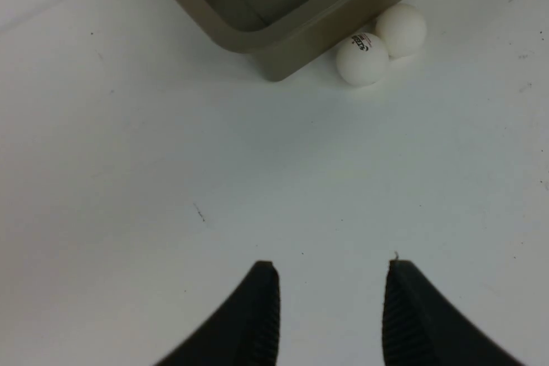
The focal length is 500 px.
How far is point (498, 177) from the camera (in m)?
0.36
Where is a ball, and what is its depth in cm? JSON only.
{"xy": [400, 29], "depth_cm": 38.3}
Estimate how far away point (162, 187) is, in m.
0.38
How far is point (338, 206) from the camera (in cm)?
36.0
